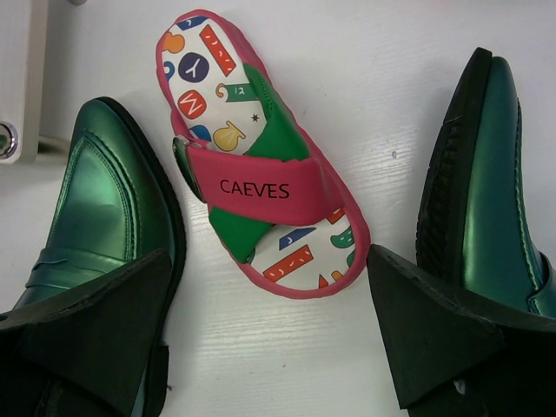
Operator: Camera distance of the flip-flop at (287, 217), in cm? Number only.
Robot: 21.4
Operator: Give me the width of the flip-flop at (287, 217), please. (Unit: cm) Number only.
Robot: 8.6
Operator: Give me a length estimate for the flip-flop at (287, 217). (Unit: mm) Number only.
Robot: 246
